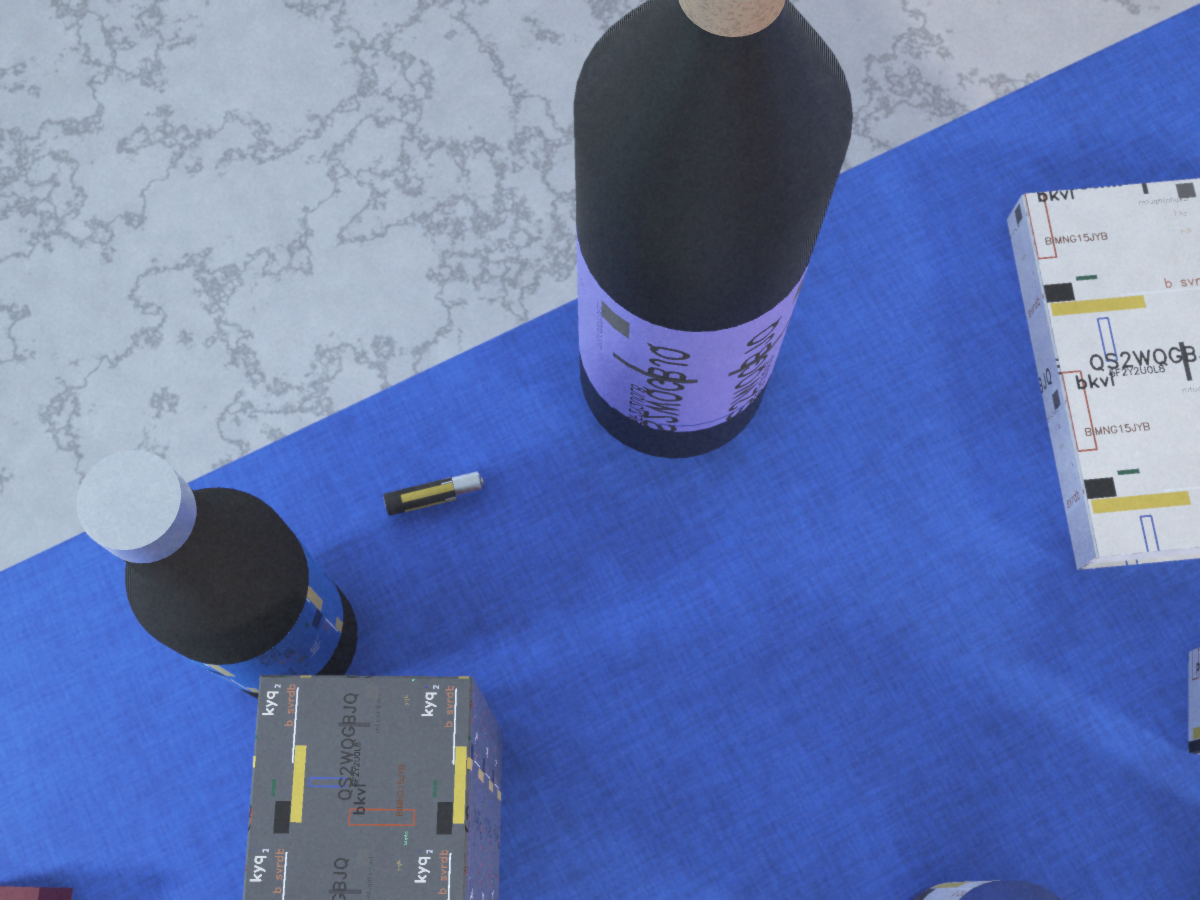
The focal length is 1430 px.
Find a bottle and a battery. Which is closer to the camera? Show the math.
Bottle: at (217, 574), depth ≈ 46.3 cm
Battery: at (433, 493), depth ≈ 64.3 cm
Comparison: 46.3 < 64.3
Closer: bottle
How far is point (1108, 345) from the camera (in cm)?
64.9
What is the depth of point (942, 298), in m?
0.68
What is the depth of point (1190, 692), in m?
0.63
